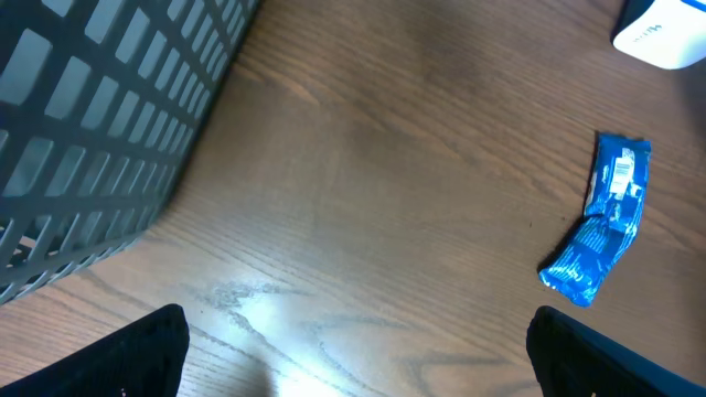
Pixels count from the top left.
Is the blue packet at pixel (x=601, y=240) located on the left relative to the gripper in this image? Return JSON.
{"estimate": false}
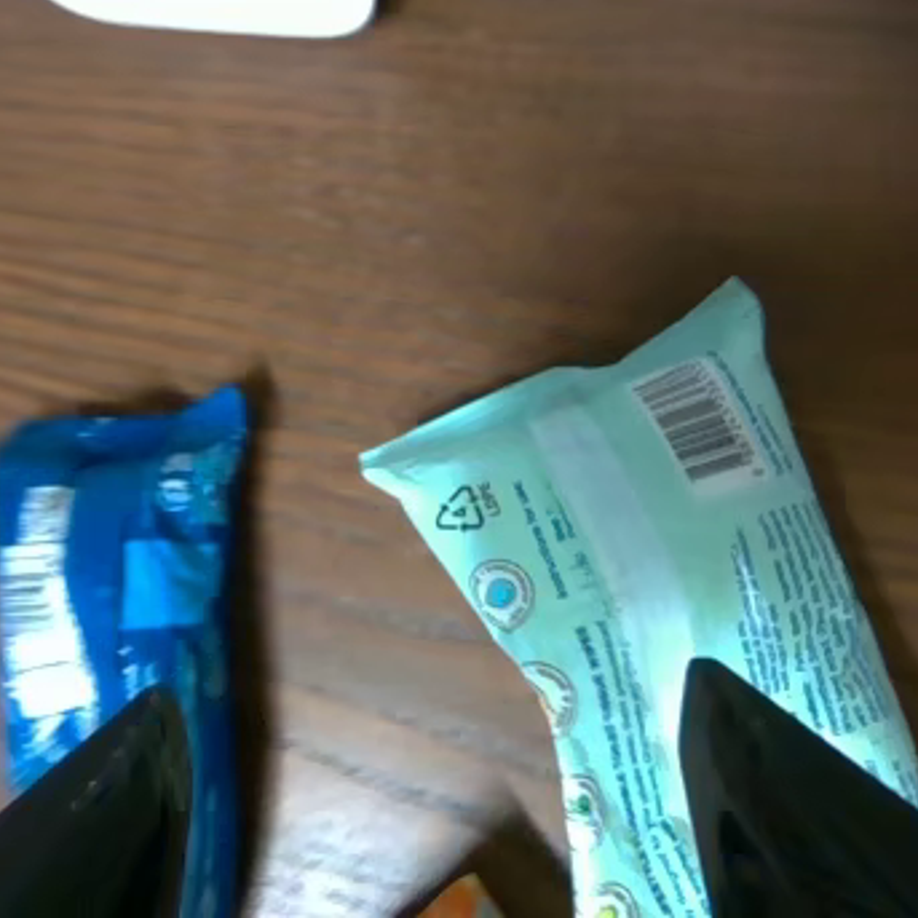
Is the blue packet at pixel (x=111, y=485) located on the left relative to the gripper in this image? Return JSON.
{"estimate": true}
